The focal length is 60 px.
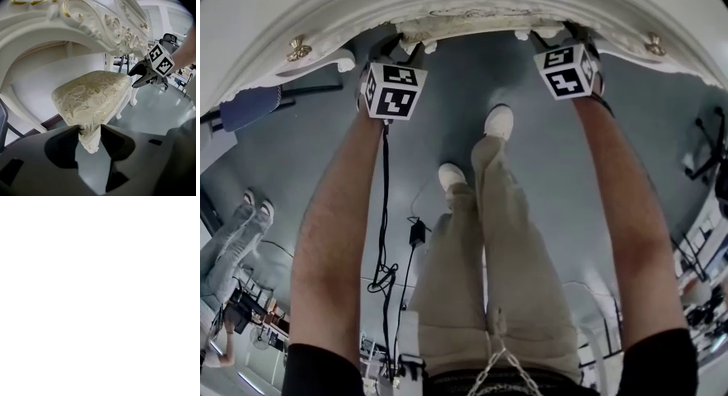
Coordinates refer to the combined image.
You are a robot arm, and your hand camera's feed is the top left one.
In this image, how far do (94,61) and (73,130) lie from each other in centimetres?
63.2

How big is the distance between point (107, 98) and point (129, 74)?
0.24 m

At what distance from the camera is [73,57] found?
1.218ft

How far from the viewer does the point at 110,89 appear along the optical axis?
0.14 m

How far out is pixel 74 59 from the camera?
0.39 metres

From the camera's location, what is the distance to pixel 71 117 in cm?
10.1

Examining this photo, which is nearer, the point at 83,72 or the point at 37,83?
the point at 37,83

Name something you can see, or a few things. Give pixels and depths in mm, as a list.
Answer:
- stool (89, 95): 125 mm
- table leg (134, 95): 564 mm

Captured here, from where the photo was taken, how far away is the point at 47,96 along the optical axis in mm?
358

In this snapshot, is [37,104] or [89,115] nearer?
[89,115]

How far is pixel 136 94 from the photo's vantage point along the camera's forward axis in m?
0.80

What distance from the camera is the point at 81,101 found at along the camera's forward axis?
0.12 meters

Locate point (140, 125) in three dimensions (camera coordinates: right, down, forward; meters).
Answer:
(0.409, 0.254, 0.465)

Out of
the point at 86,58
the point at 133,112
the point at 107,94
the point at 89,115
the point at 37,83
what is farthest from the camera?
the point at 133,112

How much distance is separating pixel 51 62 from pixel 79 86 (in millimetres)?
358

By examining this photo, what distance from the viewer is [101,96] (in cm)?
12.6

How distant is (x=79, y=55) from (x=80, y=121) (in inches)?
20.10

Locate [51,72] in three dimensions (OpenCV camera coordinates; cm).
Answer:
(-32.5, -18.2, 31.2)
